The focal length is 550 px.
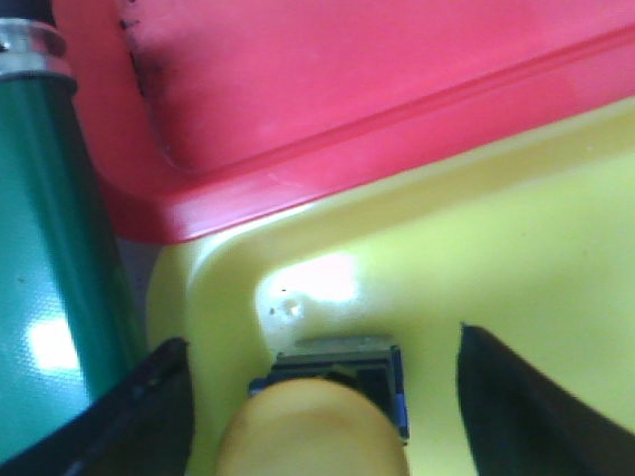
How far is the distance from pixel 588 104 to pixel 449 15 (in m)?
0.058

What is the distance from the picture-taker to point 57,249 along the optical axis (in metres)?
0.122

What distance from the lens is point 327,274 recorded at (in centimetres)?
18.3

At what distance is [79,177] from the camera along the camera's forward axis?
0.130 metres

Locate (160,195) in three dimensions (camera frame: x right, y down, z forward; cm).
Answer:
(-4.5, -1.2, 15.9)

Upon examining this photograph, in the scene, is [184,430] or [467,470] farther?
[467,470]

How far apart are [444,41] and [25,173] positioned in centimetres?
13.0

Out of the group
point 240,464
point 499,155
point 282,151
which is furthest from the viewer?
point 282,151

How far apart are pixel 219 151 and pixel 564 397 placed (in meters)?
0.134

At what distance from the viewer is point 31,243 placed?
0.396 feet

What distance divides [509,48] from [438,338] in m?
0.096

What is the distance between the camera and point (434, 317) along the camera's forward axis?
17.8 cm

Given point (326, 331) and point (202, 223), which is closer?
point (202, 223)

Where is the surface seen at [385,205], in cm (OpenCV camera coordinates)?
(2.0, -1.0, 16.4)

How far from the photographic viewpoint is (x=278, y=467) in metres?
0.104

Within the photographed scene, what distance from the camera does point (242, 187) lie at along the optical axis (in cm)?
15.6

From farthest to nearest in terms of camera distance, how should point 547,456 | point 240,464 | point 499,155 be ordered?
point 499,155 → point 240,464 → point 547,456

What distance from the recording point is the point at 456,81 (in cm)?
17.7

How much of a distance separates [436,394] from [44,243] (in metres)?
0.123

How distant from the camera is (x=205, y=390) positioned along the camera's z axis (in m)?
0.159

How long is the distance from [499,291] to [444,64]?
0.247 ft

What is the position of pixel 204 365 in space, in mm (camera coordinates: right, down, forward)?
(-33, 37, 161)

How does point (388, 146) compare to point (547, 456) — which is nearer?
point (547, 456)
